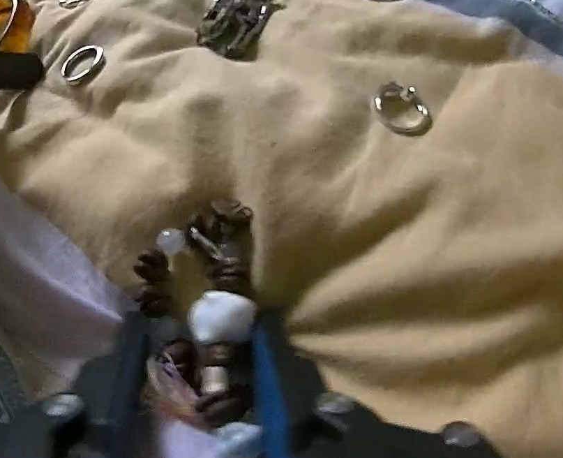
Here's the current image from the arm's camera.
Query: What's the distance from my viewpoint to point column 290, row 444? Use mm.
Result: Roughly 73 mm.
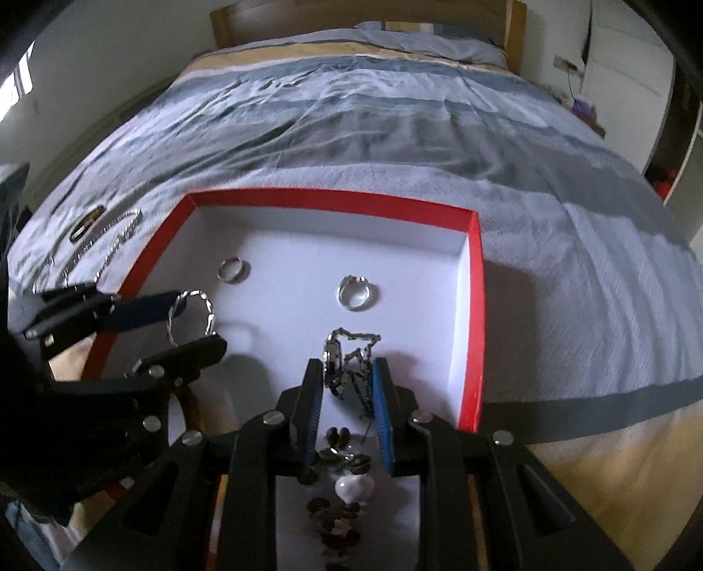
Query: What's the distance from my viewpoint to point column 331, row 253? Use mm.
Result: Roughly 168 mm.
